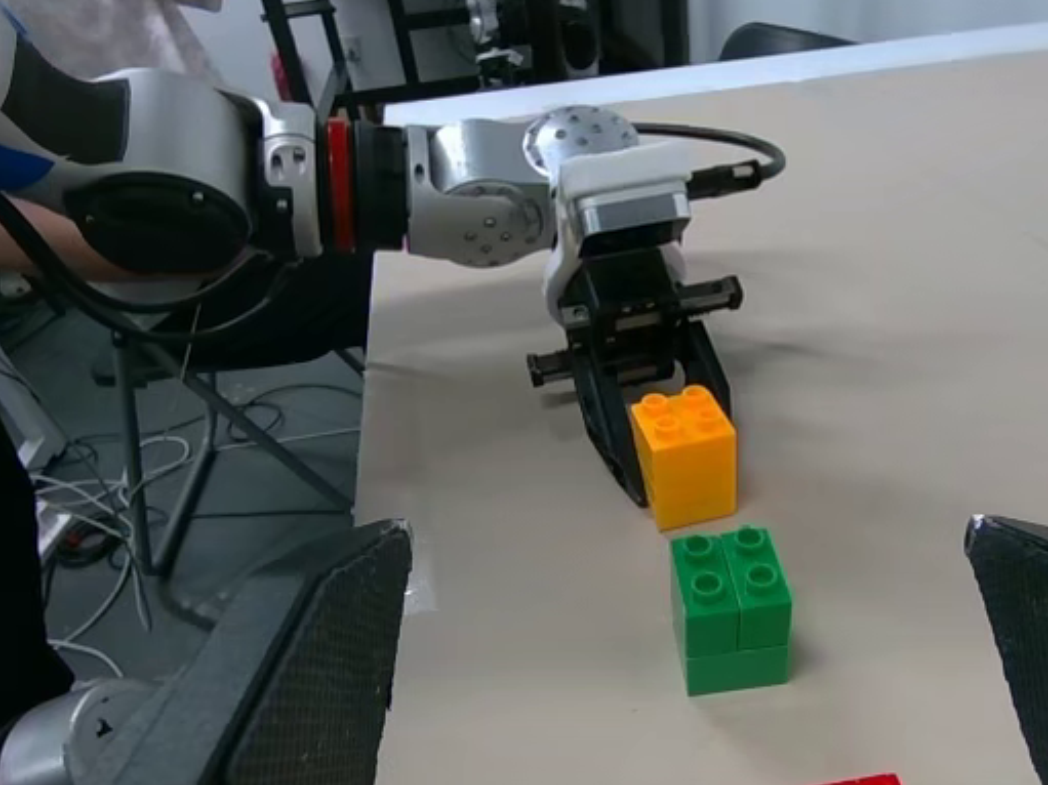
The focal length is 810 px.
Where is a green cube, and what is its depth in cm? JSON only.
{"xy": [749, 548], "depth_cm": 23.4}
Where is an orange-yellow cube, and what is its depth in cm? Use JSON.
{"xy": [686, 435], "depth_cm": 28.0}
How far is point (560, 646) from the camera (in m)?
0.263
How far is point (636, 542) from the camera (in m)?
0.297
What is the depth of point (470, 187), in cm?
34.8
